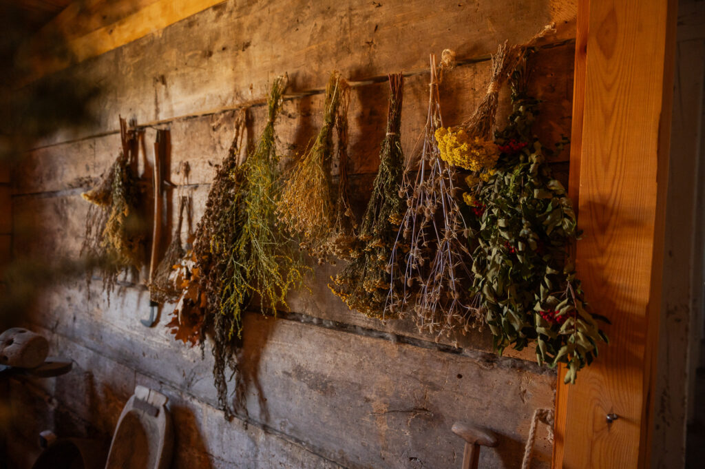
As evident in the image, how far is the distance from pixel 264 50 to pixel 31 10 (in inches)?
86.4

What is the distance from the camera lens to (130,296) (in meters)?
2.21

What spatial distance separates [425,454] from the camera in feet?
3.98

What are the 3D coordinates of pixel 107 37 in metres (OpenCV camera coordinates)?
(-1.44, -1.16, 2.34)

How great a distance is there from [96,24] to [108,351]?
196 cm

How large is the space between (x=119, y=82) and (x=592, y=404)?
2.61m

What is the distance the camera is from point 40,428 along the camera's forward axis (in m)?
2.90

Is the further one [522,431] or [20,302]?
[20,302]

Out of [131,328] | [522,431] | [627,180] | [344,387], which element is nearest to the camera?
[627,180]

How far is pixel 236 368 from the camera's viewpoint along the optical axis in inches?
65.5

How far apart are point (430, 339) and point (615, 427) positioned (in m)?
0.49

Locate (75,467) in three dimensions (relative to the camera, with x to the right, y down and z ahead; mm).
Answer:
(-1621, 1365, 2332)

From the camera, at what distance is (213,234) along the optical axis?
5.17ft

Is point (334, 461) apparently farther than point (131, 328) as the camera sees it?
No

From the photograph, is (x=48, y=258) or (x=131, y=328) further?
(x=48, y=258)

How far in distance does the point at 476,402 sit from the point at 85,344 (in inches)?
98.2

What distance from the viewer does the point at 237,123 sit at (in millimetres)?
1625

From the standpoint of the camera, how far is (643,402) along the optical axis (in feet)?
2.94

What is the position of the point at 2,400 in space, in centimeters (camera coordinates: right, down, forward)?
(-276, 131, 315)

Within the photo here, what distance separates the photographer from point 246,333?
1700 millimetres

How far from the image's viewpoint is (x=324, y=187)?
1.27 metres

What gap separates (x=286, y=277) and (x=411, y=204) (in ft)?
2.21

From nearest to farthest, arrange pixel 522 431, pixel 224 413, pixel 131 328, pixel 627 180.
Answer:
pixel 627 180 → pixel 522 431 → pixel 224 413 → pixel 131 328
